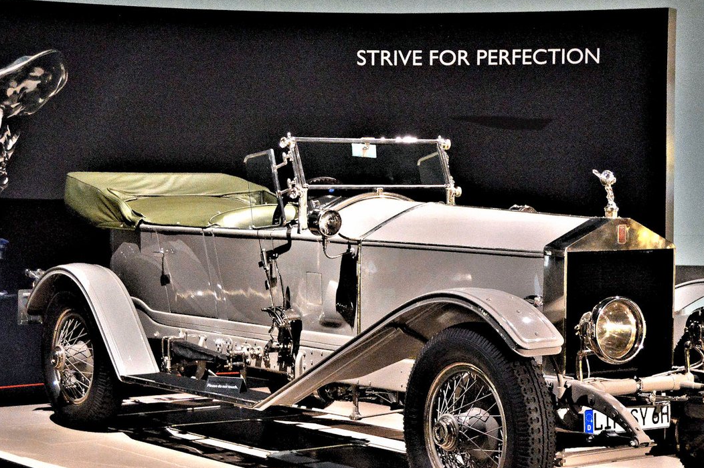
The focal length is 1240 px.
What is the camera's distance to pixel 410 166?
5.96m

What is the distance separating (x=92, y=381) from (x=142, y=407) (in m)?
0.81

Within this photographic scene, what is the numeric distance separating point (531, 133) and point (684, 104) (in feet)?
4.19

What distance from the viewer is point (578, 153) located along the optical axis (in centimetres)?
738

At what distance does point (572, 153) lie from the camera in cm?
740

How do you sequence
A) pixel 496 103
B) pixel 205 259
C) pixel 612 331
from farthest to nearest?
pixel 496 103
pixel 205 259
pixel 612 331

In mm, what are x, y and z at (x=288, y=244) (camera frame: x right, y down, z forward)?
(-284, 47, 5551)

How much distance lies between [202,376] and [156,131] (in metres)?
2.26

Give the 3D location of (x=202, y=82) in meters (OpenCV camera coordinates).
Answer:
(-0.94, -0.95, 7.91)

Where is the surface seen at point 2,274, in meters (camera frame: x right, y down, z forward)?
(-2.10, 0.25, 7.57)

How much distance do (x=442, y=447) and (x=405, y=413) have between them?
0.67ft

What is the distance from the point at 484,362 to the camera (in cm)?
405

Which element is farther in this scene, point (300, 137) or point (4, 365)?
point (4, 365)

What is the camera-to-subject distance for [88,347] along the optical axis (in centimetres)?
646

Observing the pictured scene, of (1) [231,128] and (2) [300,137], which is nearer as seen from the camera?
(2) [300,137]

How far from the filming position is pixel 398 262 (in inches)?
198

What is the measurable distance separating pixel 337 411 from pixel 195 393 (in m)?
1.49

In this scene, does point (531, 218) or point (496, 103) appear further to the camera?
point (496, 103)

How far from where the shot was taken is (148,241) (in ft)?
21.4

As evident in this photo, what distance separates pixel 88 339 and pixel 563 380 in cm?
298

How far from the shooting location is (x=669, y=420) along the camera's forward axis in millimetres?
4383

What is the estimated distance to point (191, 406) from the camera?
282 inches

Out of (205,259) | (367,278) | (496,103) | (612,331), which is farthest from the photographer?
(496,103)
